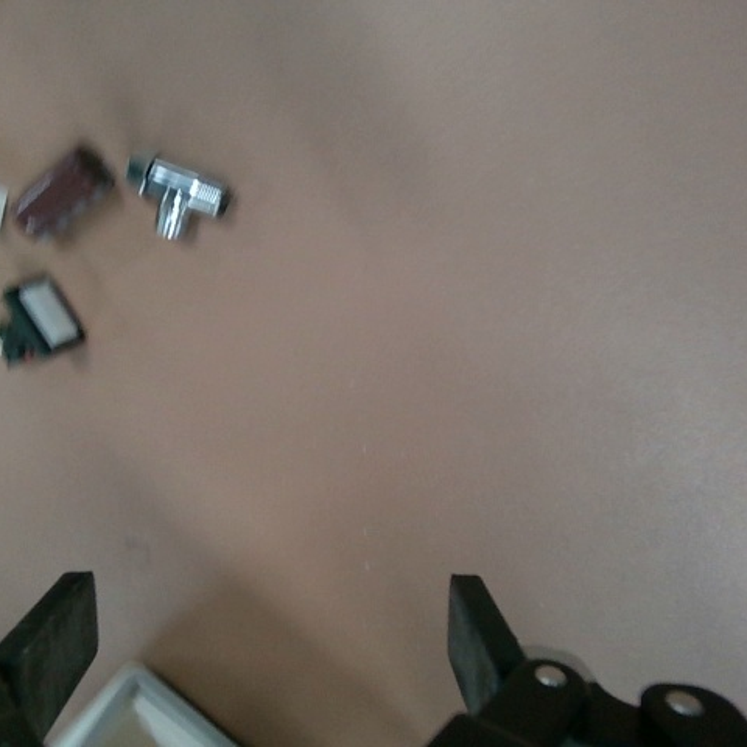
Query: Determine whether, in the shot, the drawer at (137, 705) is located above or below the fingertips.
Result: In the shot, the drawer at (137, 705) is below the fingertips.
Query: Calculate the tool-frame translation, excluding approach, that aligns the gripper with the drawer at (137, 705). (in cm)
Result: It's 12 centimeters left and 22 centimeters down in the gripper's frame.
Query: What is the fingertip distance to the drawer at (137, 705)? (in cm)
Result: Around 38 centimeters, I'd say.
